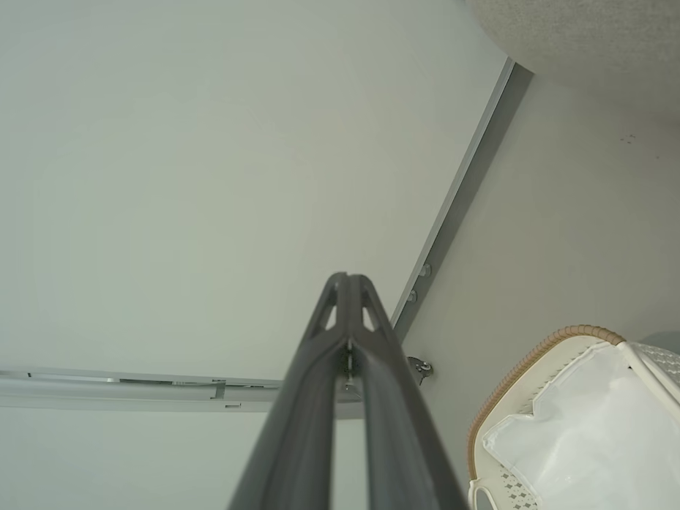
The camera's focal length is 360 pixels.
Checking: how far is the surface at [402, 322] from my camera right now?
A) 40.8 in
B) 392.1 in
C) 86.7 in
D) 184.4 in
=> A) 40.8 in
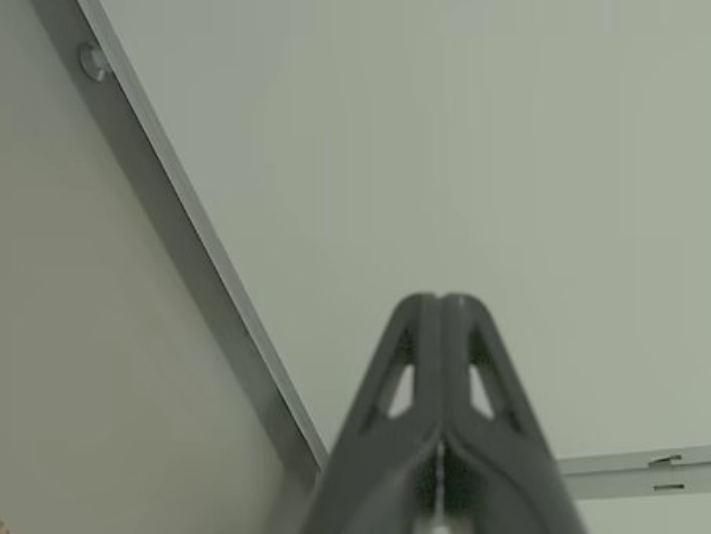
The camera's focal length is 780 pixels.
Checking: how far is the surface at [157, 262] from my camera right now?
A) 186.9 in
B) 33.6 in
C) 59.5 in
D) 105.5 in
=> B) 33.6 in
